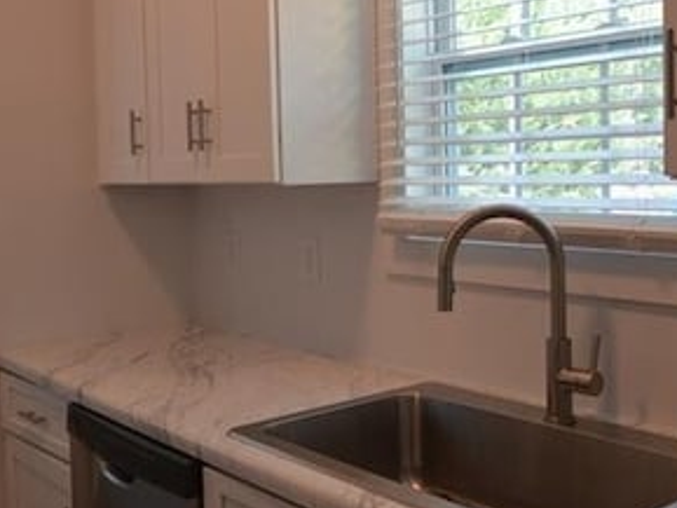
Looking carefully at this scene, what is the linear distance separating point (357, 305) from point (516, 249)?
0.56 m

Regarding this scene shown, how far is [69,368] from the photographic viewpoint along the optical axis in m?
2.30

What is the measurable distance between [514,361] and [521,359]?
20 millimetres

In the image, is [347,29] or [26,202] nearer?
[347,29]

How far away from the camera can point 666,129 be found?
48.3 inches

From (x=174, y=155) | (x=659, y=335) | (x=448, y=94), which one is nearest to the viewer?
(x=659, y=335)

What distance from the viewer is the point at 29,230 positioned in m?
2.65

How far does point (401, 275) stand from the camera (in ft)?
7.01

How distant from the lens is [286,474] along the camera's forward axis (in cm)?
146

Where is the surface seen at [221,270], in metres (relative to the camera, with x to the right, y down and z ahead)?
(-0.36, 0.05, 2.81)

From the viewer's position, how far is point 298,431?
1.78m

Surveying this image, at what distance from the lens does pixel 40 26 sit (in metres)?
2.62

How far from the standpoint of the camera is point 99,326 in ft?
9.15

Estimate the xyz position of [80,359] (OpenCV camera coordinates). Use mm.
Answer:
(-671, 272, 2408)

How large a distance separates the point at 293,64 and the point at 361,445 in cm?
84

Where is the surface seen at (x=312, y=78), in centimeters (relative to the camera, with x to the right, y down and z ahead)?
(-6, -40, 205)

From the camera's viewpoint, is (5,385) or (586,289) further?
(5,385)

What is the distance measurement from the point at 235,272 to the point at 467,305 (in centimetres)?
97

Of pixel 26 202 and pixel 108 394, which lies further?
pixel 26 202

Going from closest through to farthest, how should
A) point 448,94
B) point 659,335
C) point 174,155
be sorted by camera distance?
point 659,335, point 448,94, point 174,155

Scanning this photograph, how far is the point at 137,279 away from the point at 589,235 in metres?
1.61

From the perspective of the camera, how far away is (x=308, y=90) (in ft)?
6.69

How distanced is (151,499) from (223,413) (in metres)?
0.22
